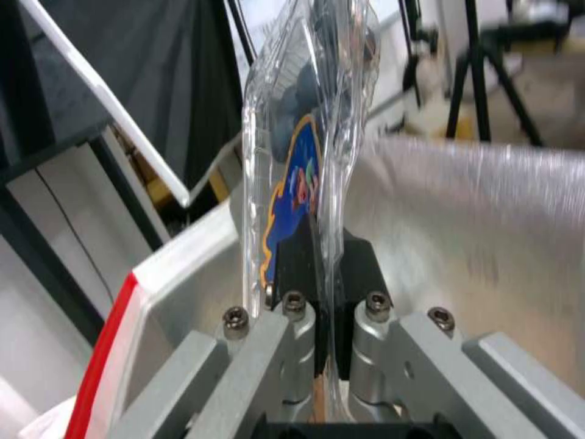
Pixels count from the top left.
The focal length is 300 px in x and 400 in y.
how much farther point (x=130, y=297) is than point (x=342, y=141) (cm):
11.1
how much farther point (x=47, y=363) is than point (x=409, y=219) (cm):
46.6
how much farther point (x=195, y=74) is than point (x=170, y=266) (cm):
54.8
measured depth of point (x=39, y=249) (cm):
69.8
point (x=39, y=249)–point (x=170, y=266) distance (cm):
65.7
